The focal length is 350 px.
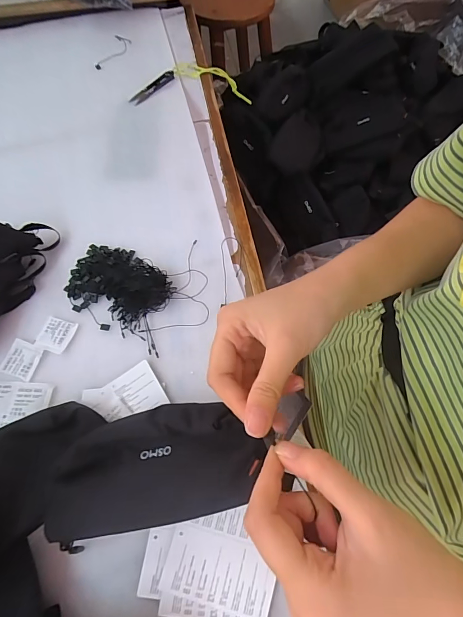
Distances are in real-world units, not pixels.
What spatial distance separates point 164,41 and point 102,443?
0.720 m

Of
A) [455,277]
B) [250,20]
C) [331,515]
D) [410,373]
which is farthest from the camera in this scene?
[250,20]

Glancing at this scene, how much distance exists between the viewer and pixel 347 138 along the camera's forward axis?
76.2 cm

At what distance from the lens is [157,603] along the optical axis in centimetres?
32.6

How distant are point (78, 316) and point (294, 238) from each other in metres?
0.464

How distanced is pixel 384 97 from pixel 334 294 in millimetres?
775

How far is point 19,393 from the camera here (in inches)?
15.94

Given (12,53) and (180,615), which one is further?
(12,53)

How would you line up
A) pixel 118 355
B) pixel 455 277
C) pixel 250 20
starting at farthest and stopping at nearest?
pixel 250 20 > pixel 118 355 > pixel 455 277

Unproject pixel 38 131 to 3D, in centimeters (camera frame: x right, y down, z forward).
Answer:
(-29.4, -27.5, 55.5)

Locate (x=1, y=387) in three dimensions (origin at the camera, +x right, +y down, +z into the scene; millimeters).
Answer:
(-246, 84, 409)

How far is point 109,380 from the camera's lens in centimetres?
40.7

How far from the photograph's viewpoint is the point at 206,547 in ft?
1.098

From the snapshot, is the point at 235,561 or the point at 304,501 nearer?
the point at 304,501

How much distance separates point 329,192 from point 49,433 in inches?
26.54

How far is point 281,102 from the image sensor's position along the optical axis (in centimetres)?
73.0

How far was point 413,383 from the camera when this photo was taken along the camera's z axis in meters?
0.284

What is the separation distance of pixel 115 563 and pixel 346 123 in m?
0.859

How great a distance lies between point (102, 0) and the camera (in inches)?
24.80

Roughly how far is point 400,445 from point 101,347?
327mm

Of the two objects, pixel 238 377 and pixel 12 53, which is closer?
pixel 238 377

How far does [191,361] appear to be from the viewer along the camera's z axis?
408 mm

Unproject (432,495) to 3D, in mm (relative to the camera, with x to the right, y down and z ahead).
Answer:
(156, 144, 270)
